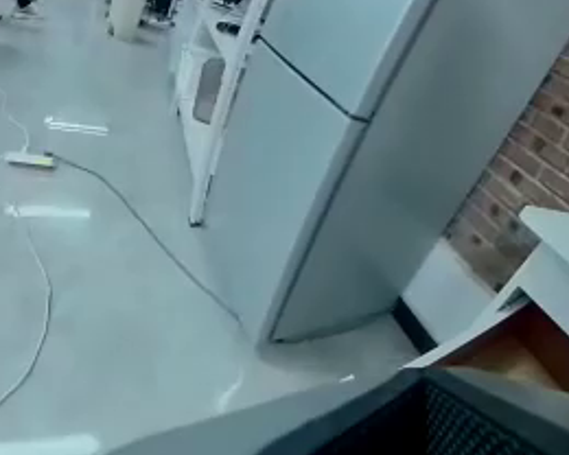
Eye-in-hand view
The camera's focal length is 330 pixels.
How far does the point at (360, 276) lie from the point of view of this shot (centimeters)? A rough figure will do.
I'd estimate 90 cm.

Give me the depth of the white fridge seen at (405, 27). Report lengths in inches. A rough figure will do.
The camera is 18 in from the white fridge seen at (405, 27).

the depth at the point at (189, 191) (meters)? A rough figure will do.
The camera is 1.37 m from the point at (189, 191).

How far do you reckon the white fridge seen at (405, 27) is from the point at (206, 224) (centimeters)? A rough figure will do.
Roughly 92 cm in a straight line.

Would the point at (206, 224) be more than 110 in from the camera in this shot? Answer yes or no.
no

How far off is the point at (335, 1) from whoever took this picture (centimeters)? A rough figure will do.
I'd say 58 cm.

